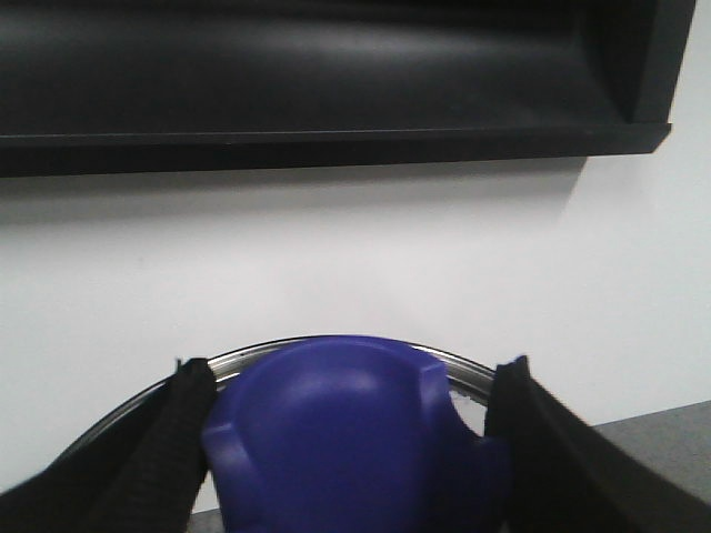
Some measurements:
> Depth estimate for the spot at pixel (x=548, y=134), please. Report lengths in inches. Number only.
14.6
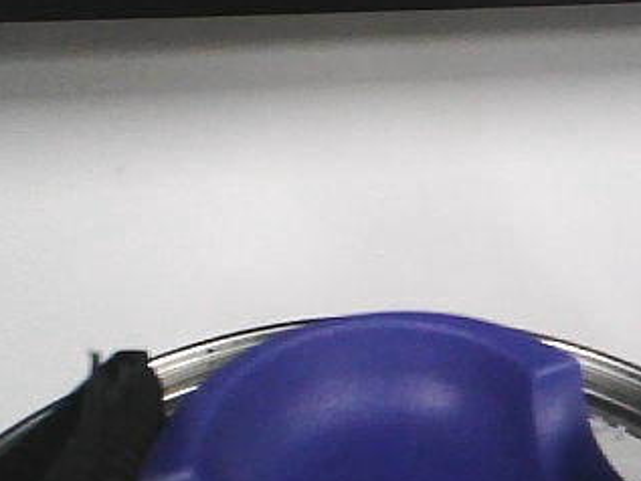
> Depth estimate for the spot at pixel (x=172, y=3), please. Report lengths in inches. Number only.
12.4
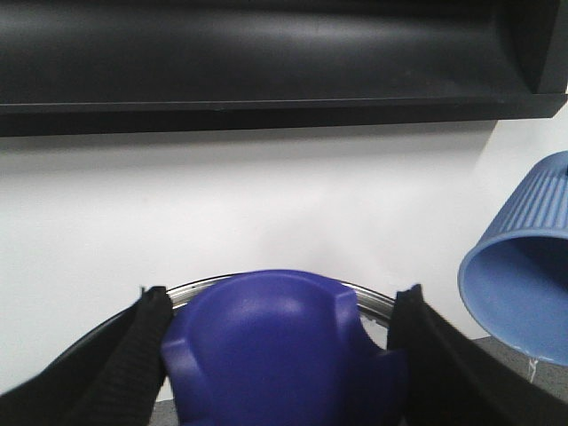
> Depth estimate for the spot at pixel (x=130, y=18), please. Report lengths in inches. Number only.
12.4
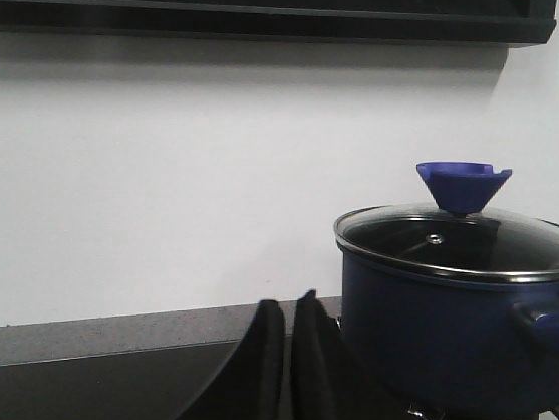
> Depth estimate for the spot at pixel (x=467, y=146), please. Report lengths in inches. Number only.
24.1
